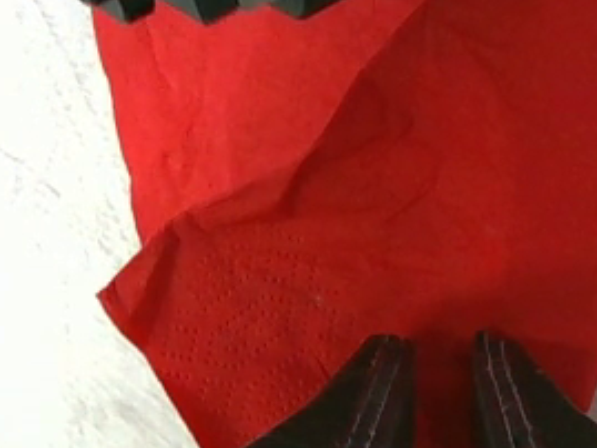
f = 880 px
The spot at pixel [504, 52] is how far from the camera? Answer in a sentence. That's 134 mm.
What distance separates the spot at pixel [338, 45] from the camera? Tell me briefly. Around 185 mm.
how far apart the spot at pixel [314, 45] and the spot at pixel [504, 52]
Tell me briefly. Just about 65 mm.
